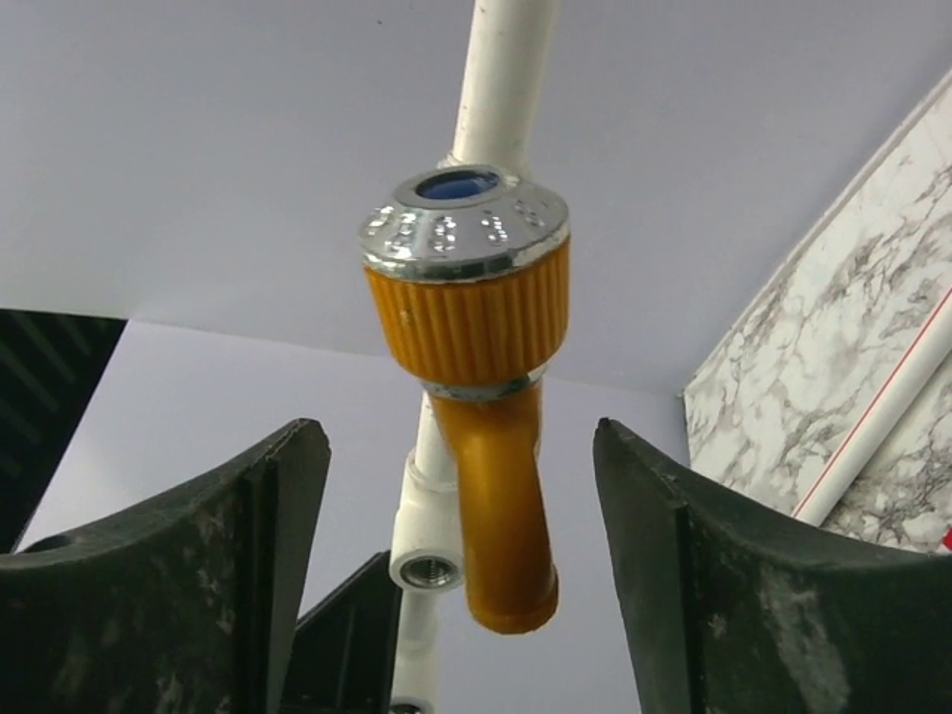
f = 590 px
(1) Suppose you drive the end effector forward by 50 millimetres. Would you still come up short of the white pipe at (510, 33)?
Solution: yes
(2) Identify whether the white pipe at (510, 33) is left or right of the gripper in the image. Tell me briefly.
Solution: Looks like right.
